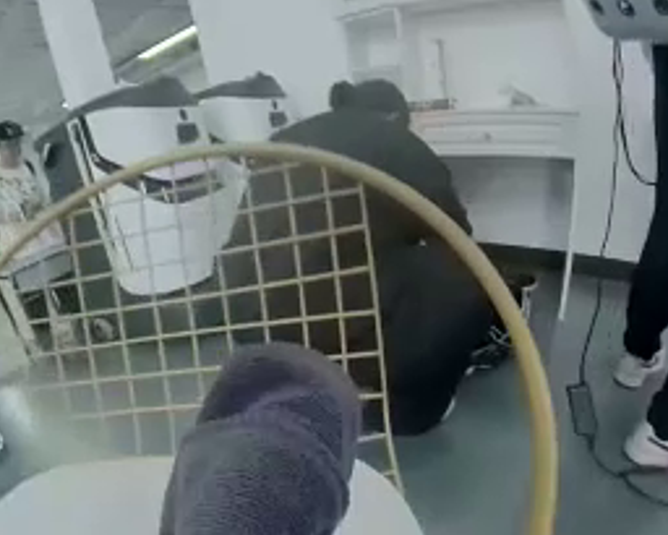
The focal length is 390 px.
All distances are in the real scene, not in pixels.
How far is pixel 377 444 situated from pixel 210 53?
256.9 cm

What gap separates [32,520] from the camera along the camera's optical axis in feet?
0.811

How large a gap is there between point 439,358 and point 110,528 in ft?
2.521

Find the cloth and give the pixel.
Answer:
(257, 510)

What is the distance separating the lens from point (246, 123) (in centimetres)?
196.4

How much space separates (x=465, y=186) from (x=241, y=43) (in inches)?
59.75

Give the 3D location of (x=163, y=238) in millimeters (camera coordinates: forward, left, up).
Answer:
(1476, 652, 135)

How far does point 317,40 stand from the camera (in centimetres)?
207.8

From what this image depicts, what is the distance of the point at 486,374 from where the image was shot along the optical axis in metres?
1.228

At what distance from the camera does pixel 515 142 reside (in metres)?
1.454

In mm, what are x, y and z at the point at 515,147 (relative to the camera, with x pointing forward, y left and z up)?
(1459, -644, 436)

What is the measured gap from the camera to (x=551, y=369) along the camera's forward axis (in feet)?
4.076

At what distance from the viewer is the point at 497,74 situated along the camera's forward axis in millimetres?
1798

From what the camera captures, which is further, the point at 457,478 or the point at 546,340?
the point at 546,340

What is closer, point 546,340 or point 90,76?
point 546,340

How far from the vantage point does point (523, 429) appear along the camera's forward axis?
1004 millimetres

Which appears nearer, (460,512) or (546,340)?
(460,512)

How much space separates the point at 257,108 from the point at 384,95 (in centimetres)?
111.3
